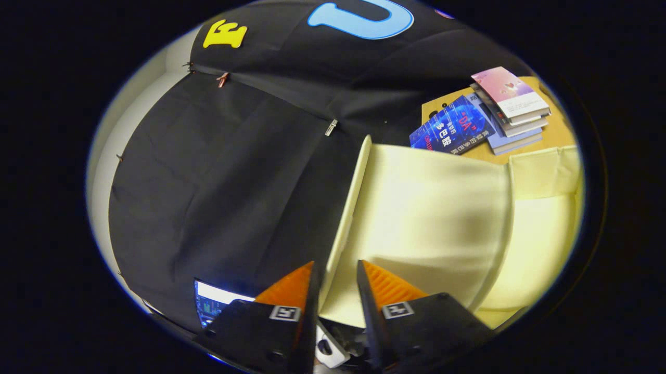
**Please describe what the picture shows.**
A fisheye view shows a gripper with orange-tipped jaws in front of a cream-coloured, fabric-like container, with books to the upper right and black cloth bearing colourful letters behind.

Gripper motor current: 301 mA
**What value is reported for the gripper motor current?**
The reported gripper motor current is 301 mA.

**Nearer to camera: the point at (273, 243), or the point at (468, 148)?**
In this photo, of the point at (273, 243) and the point at (468, 148), the one closer to the camera is the point at (468, 148).

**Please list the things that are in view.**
Books, cream fabric bin, black cloth, colourful letters, clips, gripper jaws

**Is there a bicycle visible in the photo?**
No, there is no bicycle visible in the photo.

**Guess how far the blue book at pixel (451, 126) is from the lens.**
The distance between the camera and the blue book at pixel (451, 126) comes out to 34.4 centimetres.

